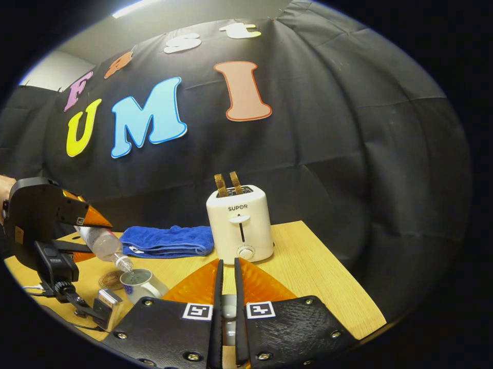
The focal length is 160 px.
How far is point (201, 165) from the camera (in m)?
0.524
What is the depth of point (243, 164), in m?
0.518
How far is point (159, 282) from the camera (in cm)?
20.1
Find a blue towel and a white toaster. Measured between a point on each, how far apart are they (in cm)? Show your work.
Blue towel: pixel (149, 242), depth ≈ 42.6 cm
White toaster: pixel (238, 211), depth ≈ 29.1 cm
Difference in the image plane ≈ 28.6 cm
Depth difference = 42.6 - 29.1 = 13.5 cm
Straight-line distance = √(difference in the image plane² + depth difference²) = √(28.6² + 13.5²) = 31.6 cm
